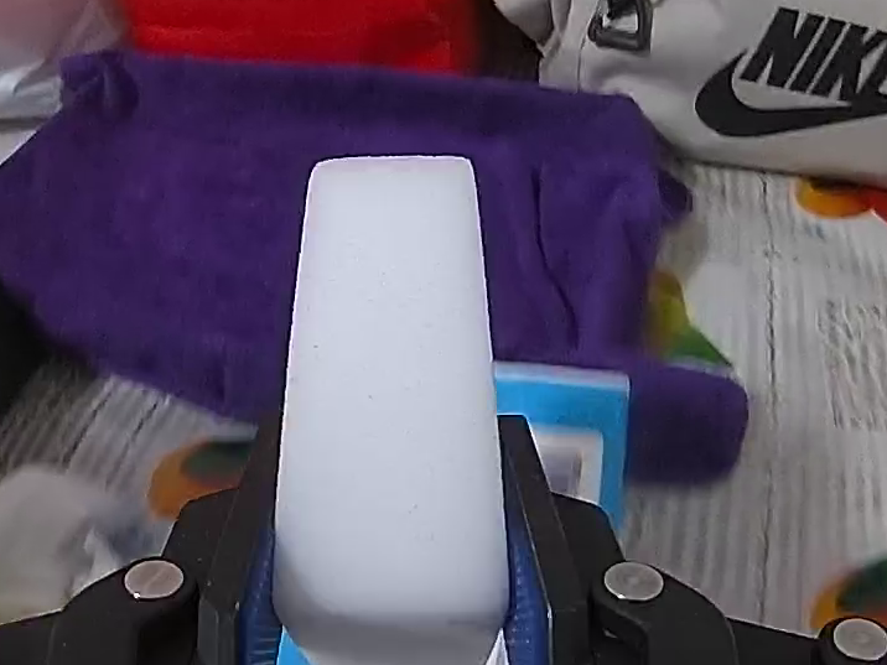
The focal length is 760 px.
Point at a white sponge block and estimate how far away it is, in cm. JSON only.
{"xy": [388, 497], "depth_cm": 8.8}
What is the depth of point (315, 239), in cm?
11.8
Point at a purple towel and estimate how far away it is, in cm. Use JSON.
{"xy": [146, 223], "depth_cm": 39.0}
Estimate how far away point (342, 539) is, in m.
0.085
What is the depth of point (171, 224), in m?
0.388
